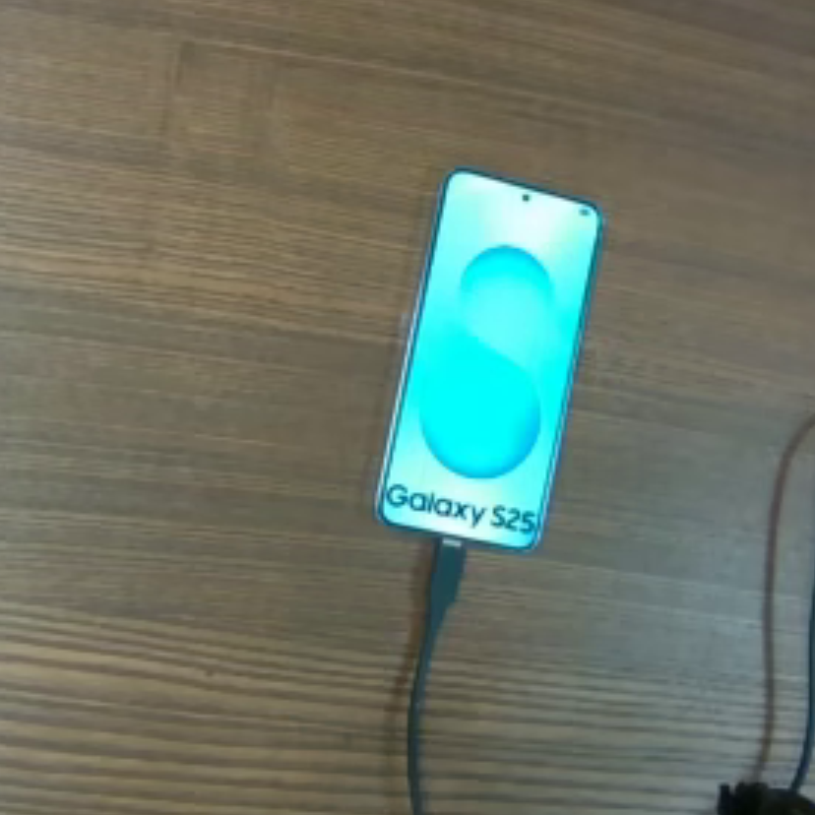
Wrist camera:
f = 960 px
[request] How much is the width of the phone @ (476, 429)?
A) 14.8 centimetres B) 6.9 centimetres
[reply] B)
